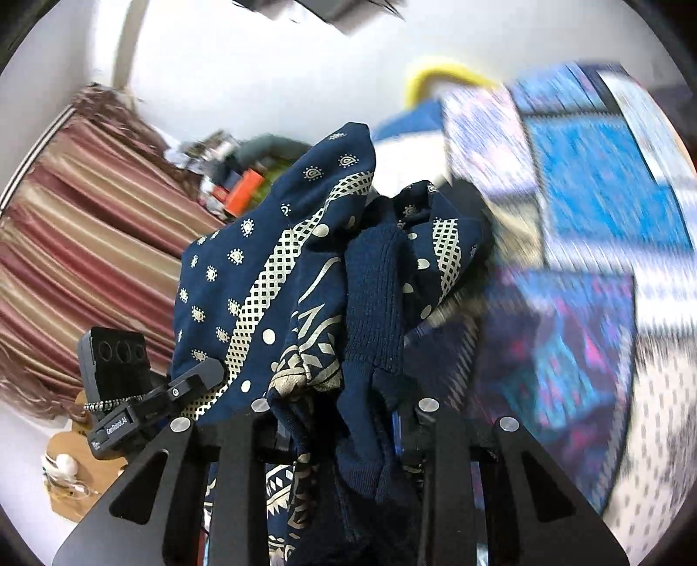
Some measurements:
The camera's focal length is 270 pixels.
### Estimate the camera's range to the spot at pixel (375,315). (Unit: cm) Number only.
10.1

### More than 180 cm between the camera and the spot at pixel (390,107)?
no

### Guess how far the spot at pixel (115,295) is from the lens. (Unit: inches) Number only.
51.0

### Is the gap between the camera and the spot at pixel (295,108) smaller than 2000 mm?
yes

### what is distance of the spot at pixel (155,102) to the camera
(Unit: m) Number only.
1.235

